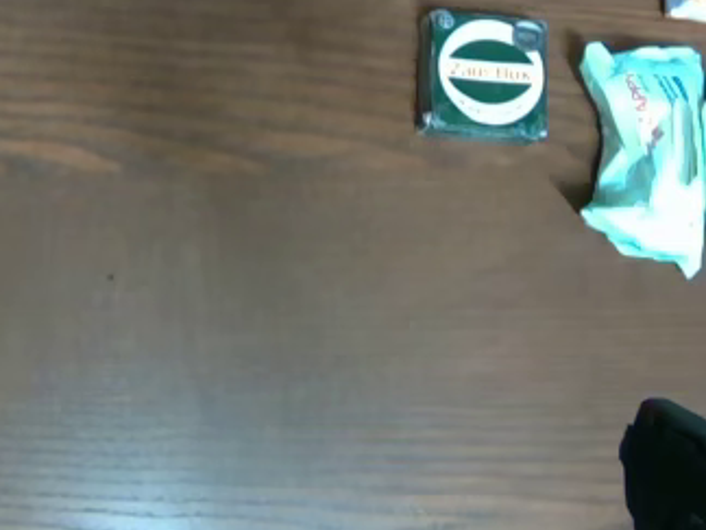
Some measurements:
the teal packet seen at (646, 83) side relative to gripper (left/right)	right
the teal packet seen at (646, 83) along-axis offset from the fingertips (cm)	28.6
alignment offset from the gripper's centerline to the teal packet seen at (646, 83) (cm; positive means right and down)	[19.4, 3.9]
